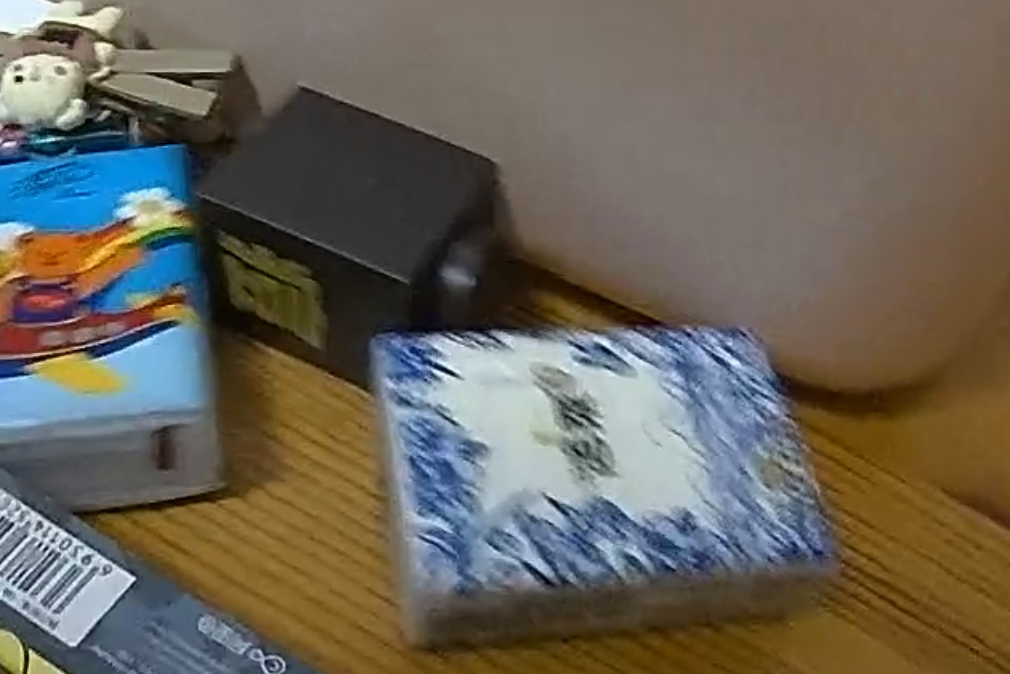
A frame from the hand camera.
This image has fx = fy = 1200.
- In this image, is the dark box at pixel <350, 227> narrower than 3 cm? Return a boolean.
- False
